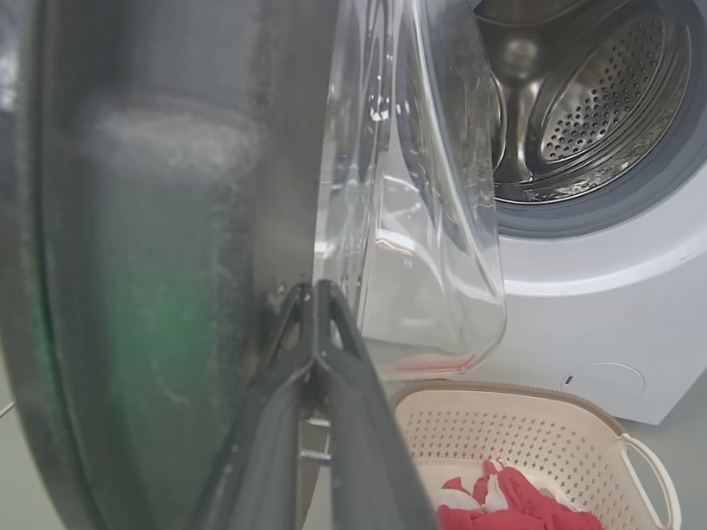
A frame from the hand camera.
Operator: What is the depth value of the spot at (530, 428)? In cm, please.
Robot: 59.9 cm
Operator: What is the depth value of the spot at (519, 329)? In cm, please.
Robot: 63.6 cm
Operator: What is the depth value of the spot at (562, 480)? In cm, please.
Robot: 59.7 cm
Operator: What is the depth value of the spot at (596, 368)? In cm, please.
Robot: 64.9 cm
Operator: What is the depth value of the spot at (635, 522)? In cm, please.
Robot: 47.7 cm
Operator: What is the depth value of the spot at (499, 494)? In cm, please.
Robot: 51.9 cm
